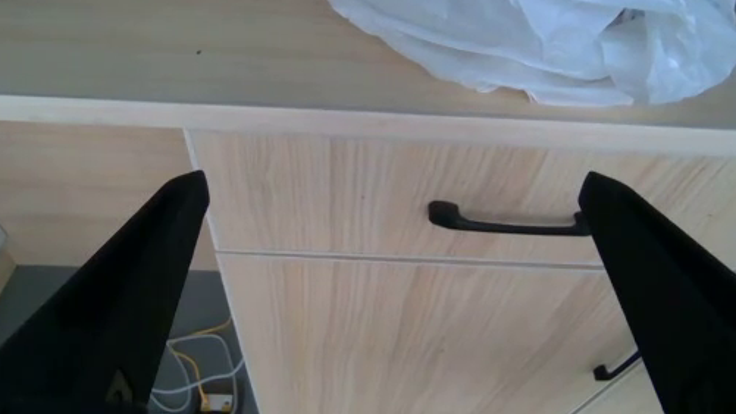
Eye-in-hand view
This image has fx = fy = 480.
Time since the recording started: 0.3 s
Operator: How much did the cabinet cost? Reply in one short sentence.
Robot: I can't tell the cabinet's price from the photo.
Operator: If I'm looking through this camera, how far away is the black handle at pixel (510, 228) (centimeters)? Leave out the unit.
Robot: 35.7
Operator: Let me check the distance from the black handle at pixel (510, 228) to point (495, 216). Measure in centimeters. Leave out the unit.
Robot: 1.5
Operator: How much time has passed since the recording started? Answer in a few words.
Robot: 0.3 seconds
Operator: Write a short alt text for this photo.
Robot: A gripper's two black fingers in front of a light wood-grain cabinet with black handles and a white plastic bag on top.
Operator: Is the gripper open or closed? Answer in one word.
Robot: Open
